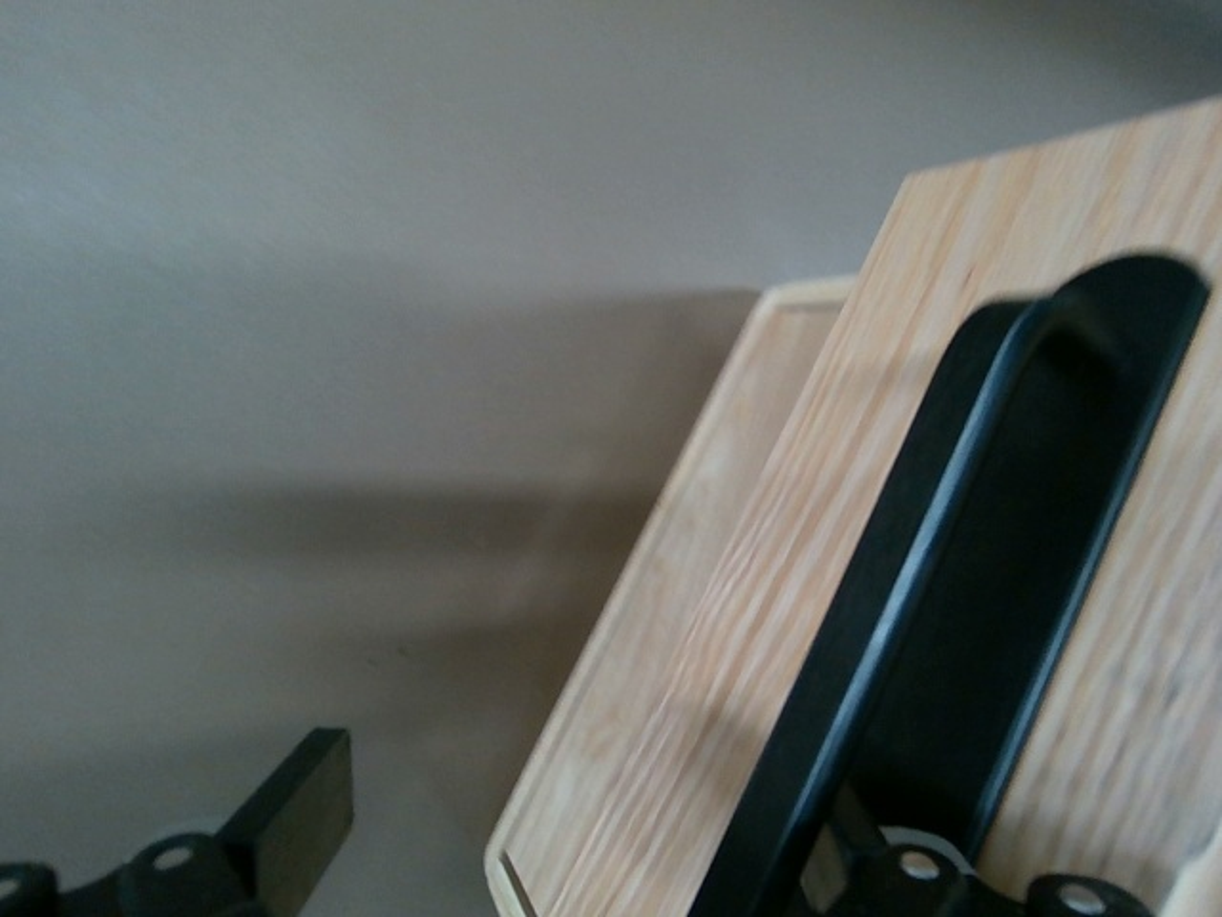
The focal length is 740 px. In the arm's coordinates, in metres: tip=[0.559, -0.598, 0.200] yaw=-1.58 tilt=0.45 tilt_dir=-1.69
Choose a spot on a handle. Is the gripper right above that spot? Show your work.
Handle: at (969, 572)
Spot straight below the gripper: (399, 505)
Error right in the image ~ 0.067 m
Error up in the image ~ 0.035 m, ignoring height (the point only appears below the landing spot because of the viewpoint)
Image right, in the arm's axes = (cos(yaw), sin(yaw)) = (cos(-1.58), sin(-1.58)) = (-0.009, -1.000)
Image up, in the arm's axes = (-sin(yaw), cos(yaw)) = (1.000, -0.009)
Move = error right * image right + error up * image up = 0.067 * (-0.009, -1.000) + 0.035 * (1.000, -0.009) = (0.034, -0.067) m
New position = tip + move = (0.559, -0.598) + (0.034, -0.067) = (0.593, -0.665) m
Distance to move = sqrt(0.034**2 + (-0.067)**2) = 0.075 m
Lined up (within 0.02 m)? 0.075 >= 0.02, so no
